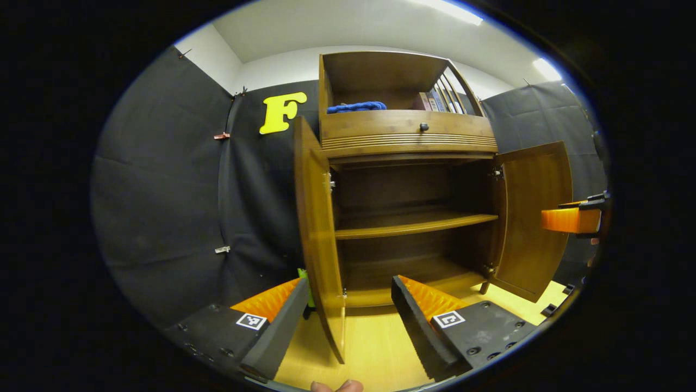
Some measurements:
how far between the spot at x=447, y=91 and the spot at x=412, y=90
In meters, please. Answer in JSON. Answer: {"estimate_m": 0.264}
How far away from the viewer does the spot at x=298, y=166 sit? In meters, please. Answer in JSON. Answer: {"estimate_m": 0.175}
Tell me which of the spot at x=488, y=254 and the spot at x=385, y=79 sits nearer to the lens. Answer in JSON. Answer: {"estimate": "spot at x=488, y=254"}
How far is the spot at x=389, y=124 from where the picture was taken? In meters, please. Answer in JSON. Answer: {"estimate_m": 0.434}
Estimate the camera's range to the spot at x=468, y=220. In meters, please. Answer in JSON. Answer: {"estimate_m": 0.432}
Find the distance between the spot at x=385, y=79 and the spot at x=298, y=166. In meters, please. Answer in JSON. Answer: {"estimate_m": 0.881}
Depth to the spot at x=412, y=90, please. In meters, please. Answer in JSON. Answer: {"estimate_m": 0.782}
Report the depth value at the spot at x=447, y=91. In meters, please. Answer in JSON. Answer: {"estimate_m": 0.578}
